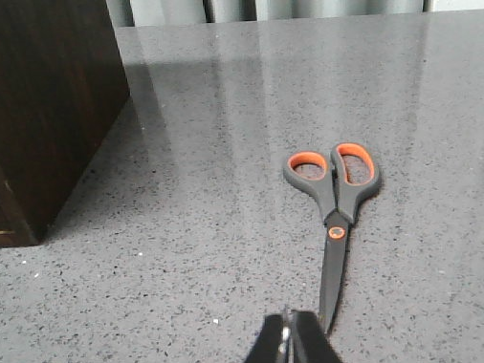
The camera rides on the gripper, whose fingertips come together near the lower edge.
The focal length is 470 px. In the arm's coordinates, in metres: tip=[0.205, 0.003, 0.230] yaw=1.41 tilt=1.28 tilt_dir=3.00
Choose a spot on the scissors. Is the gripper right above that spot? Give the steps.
Scissors: pixel (338, 196)
Going straight down, the gripper lands: below the picture
Error right in the picture: about 0.032 m
Error up in the picture: about 0.219 m
Picture right, in the arm's axes = (cos(yaw), sin(yaw)) = (cos(1.41), sin(1.41)) = (0.160, 0.987)
Picture up, in the arm's axes = (-sin(yaw), cos(yaw)) = (-0.987, 0.160)
Move = error right * picture right + error up * picture up = 0.032 * (0.160, 0.987) + 0.219 * (-0.987, 0.160) = (-0.211, 0.067) m
Target = tip + move = (0.205, 0.003) + (-0.211, 0.067) = (-0.006, 0.070) m
Length of the move = sqrt((-0.211)^2 + 0.067^2) = 0.221 m
Lined up (within 0.02 m)? 0.221 >= 0.02, so no
